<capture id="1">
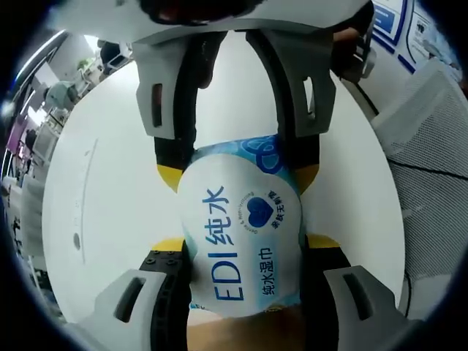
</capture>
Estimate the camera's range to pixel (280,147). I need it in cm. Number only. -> 9.7
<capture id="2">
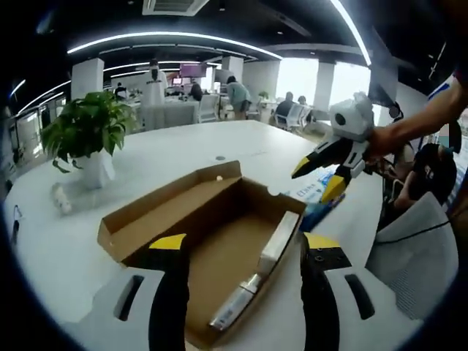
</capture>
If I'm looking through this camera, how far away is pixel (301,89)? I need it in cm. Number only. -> 454.6
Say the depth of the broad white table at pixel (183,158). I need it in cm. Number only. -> 58.6
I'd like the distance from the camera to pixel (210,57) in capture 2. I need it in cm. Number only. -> 548.3
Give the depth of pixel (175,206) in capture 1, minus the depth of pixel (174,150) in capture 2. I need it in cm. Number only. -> -47.4
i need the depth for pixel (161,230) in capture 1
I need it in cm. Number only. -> 15.9
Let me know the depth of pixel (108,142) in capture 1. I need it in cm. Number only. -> 23.4
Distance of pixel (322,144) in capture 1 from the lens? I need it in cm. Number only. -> 18.1
